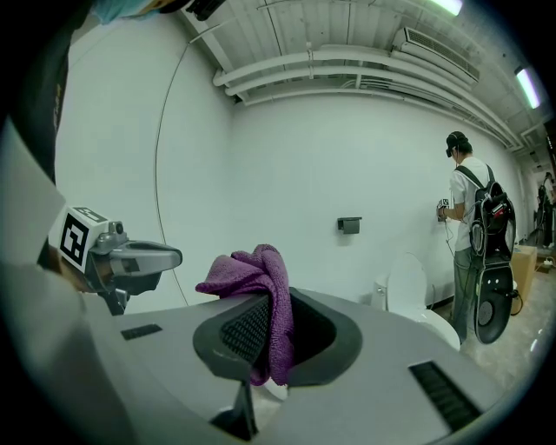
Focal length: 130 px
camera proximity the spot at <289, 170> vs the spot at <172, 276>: The spot at <172, 276>
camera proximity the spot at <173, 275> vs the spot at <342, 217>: The spot at <173, 275>
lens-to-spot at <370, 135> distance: 1049 millimeters
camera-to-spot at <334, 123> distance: 1128 millimeters
